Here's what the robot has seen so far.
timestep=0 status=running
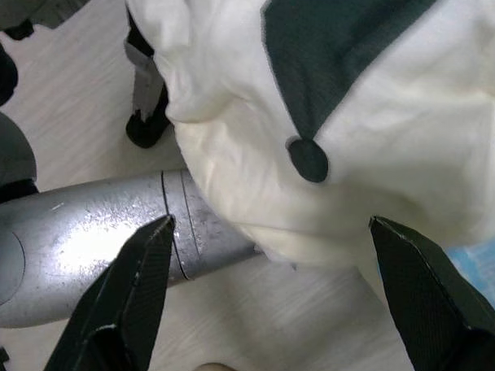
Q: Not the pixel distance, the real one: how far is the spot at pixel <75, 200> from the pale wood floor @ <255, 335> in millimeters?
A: 468
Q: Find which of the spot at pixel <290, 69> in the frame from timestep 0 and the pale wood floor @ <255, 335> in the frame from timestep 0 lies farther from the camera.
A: pale wood floor @ <255, 335> in the frame from timestep 0
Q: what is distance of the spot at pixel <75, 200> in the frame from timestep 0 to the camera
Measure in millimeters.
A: 193
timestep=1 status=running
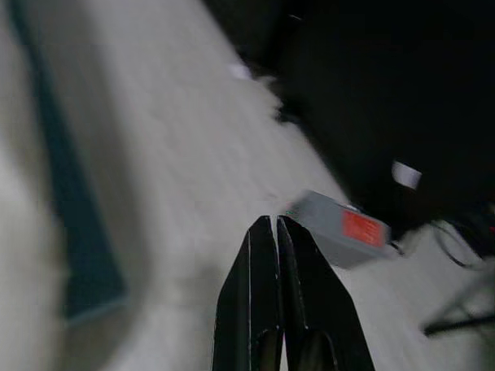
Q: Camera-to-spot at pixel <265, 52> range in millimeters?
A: 834
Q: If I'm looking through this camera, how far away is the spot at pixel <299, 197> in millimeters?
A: 763
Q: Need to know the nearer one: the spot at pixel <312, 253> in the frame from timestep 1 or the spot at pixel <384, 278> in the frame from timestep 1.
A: spot at pixel <312, 253> in the frame from timestep 1
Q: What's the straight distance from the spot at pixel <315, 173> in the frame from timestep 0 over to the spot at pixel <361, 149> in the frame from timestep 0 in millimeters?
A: 18
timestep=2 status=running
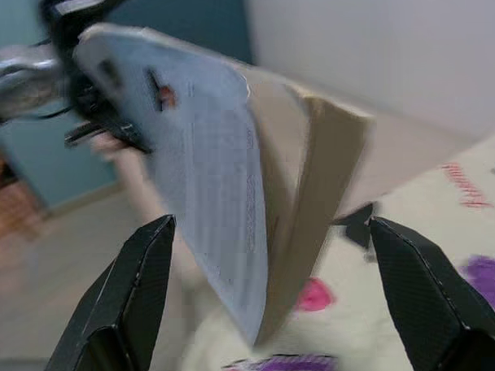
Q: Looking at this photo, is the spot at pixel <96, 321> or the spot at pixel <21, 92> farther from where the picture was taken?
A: spot at pixel <21, 92>
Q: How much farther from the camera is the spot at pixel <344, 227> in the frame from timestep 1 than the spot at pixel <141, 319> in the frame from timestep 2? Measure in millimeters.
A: 557
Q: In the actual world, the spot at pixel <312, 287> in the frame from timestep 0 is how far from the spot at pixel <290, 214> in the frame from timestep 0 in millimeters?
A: 439
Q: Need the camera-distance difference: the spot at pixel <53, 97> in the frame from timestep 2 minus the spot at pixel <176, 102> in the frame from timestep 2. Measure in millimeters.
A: 114
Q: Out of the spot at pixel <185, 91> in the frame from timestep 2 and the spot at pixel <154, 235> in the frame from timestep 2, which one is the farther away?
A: spot at pixel <185, 91> in the frame from timestep 2
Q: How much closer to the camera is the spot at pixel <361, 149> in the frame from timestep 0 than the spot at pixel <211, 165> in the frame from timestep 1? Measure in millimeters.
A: 625
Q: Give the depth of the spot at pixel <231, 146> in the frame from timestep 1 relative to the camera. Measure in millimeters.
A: 775
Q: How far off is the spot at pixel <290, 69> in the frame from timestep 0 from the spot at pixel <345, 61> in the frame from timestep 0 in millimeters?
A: 17
